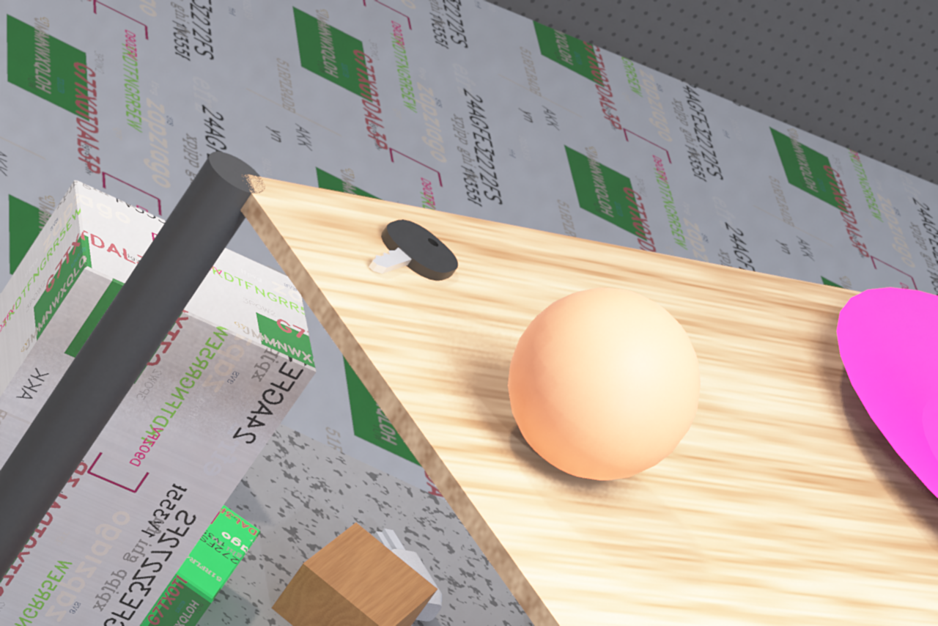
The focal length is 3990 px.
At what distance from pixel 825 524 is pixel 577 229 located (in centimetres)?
325.0

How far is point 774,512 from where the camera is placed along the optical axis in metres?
1.249

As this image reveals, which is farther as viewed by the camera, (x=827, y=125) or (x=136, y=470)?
(x=827, y=125)

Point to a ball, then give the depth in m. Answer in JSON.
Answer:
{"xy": [604, 383], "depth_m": 1.153}

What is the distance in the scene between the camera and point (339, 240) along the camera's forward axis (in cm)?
122.7

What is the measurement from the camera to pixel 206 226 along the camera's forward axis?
48.09 inches

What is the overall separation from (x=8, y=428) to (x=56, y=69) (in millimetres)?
2662

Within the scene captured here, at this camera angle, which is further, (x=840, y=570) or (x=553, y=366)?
(x=840, y=570)

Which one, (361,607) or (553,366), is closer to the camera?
(553,366)

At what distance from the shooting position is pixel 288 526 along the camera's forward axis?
1721 millimetres

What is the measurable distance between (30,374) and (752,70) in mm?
3735

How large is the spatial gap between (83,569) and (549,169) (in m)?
3.146

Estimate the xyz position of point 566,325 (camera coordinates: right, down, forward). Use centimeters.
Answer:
(2.8, 0.4, 116.2)

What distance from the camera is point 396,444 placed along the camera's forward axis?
3838mm

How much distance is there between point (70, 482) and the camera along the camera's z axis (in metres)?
1.456

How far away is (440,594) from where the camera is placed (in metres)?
1.719

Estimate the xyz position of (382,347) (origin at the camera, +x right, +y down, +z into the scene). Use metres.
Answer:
(-0.026, 0.010, 1.185)

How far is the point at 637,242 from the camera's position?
4.581 metres
